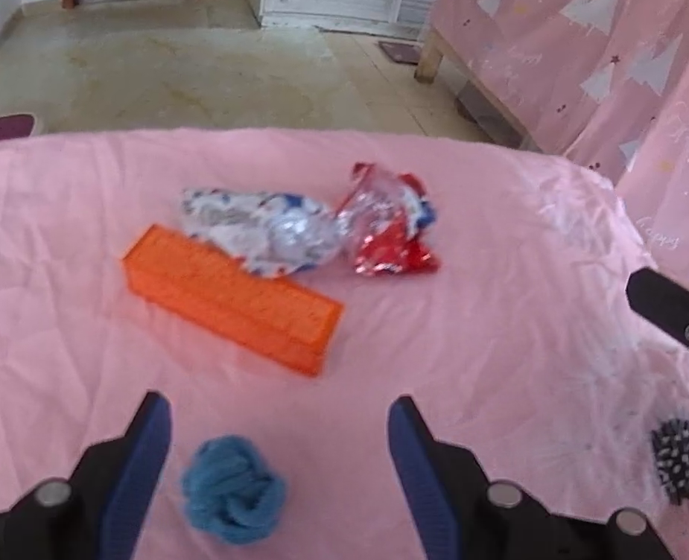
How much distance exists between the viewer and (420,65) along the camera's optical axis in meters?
2.02

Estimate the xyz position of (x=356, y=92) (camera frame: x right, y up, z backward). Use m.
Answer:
(0.069, 0.801, -1.858)

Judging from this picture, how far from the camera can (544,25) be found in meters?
1.32

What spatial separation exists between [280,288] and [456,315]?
0.09 meters

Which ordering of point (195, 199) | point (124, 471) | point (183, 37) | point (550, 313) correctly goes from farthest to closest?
point (183, 37) > point (550, 313) > point (195, 199) > point (124, 471)

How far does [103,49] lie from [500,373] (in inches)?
89.66

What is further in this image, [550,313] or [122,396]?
[550,313]

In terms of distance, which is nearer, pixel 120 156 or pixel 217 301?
pixel 217 301

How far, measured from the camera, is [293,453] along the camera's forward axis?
6.31 inches

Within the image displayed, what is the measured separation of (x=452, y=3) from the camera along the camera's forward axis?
168.2 cm

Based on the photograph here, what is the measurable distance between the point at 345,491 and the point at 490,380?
0.08 metres

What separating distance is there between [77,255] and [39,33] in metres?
2.60

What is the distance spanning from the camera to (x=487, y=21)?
1.54 meters

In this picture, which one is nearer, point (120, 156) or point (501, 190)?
point (120, 156)

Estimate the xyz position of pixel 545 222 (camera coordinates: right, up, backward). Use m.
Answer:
(0.130, 0.037, -0.273)

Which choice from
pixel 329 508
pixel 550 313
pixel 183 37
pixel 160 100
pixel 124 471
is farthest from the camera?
pixel 183 37

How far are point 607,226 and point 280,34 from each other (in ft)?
7.39

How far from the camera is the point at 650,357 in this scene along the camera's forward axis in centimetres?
23.2

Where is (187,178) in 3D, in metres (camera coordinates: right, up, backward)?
(-0.084, 0.056, -0.235)

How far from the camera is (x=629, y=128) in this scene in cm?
110.1

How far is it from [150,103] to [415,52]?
1460 millimetres

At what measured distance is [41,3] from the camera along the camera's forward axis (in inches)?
78.04

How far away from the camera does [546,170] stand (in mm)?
320
